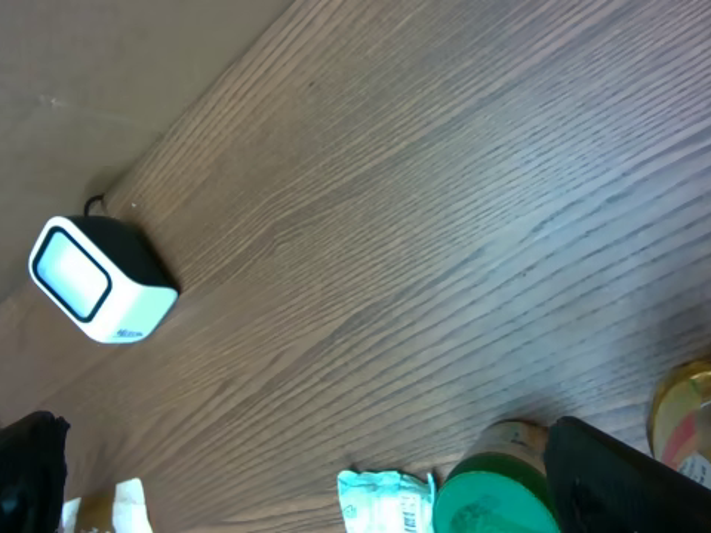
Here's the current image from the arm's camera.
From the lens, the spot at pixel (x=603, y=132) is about 12 in away.
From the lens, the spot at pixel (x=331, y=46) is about 15 in away.
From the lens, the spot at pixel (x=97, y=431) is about 22 in away.
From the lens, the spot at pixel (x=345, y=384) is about 15 in away.
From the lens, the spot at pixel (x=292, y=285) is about 16 in away.
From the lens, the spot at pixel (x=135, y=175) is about 20 in away.
